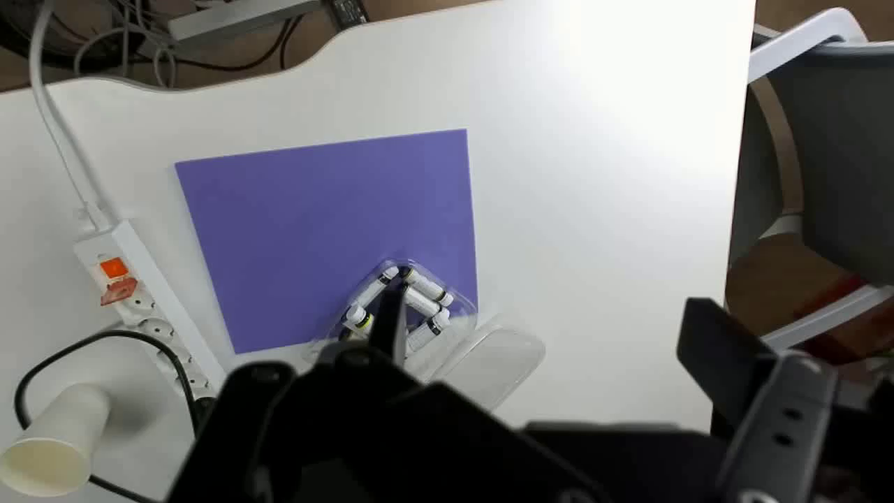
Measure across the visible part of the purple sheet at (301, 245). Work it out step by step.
Real size ≈ 32.3 cm
Edges: (205, 257), (472, 226)
Size in the image = sqrt((472 - 205)^2 + (257 - 226)^2) = 269 px
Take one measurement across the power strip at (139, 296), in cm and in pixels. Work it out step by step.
Real size ≈ 23.3 cm
Edges: (99, 234), (203, 396)
Size in the image = sqrt((203 - 99)^2 + (396 - 234)^2) = 193 px
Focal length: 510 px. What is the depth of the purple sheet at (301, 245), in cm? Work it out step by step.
Depth = focal length * real size / size in the image = 510 * 32.3 / 269 = 61.2 cm
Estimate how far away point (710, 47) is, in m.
0.621
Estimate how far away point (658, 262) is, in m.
0.747
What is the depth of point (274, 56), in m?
1.258
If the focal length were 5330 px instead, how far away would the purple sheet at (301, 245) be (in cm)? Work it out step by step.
Depth = focal length * real size / size in the image = 5330 * 32.3 / 269 = 640.0 cm
